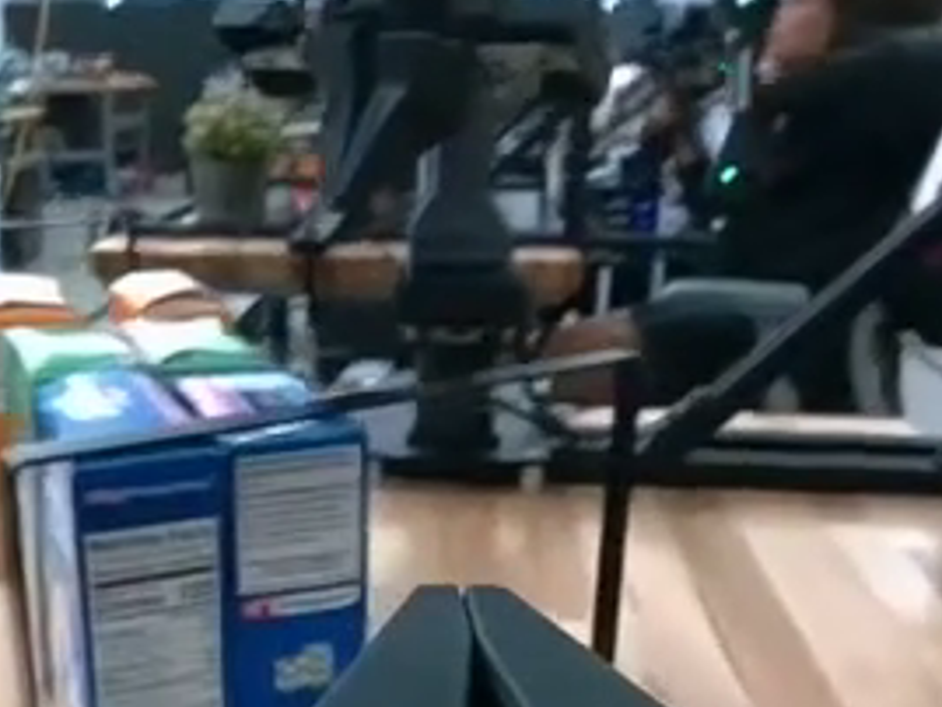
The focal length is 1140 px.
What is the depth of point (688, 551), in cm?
67.4
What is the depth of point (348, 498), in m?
0.33
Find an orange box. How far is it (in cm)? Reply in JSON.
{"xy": [155, 295], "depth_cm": 50.0}
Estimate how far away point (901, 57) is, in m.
1.90
